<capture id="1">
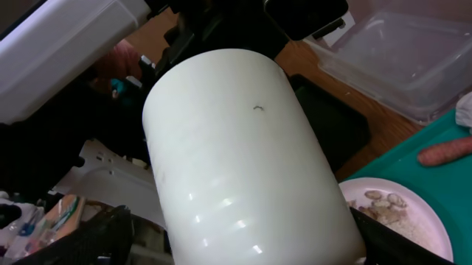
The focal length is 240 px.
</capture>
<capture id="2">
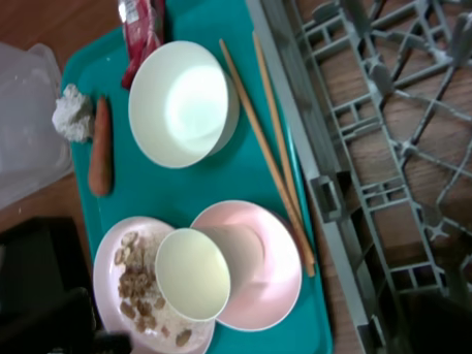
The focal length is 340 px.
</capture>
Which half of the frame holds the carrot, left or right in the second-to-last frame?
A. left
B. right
B. right

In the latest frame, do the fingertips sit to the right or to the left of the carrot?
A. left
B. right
B. right

